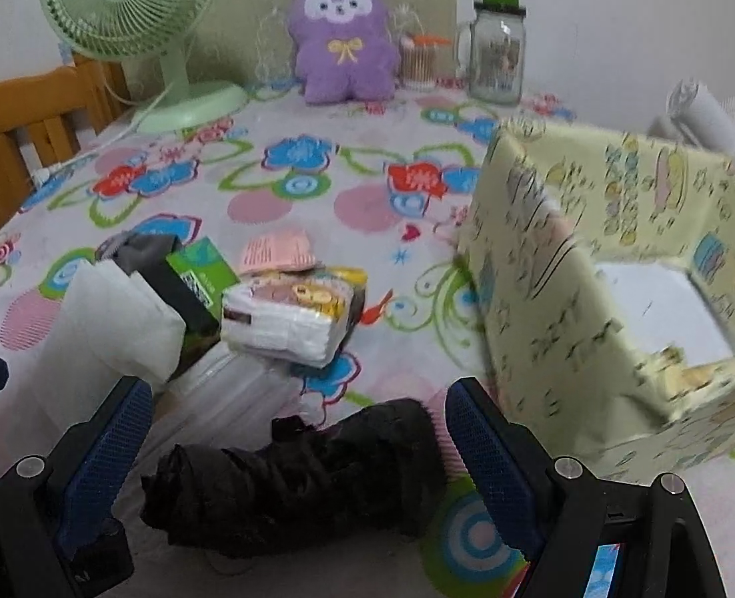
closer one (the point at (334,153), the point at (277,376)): point at (277,376)
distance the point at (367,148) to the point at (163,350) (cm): 31
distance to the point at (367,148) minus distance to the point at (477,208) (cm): 17
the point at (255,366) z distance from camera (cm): 19
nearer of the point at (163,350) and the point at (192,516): point at (192,516)
